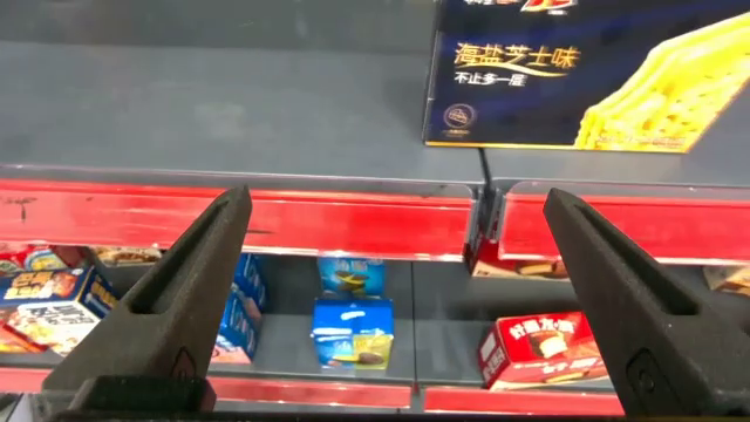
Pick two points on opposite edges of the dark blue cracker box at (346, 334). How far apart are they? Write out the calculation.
Physical size ~ 9.8 cm
Edges: (312, 334), (393, 334)
Size in pixels = 393 - 312 = 81 px
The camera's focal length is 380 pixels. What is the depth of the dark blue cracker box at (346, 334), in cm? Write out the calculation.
Distance = focal length * physical size / size in pixels = 380 * 9.8 / 81 = 46.0 cm
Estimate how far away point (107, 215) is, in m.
0.222
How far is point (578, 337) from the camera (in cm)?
47.1
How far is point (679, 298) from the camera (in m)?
0.080
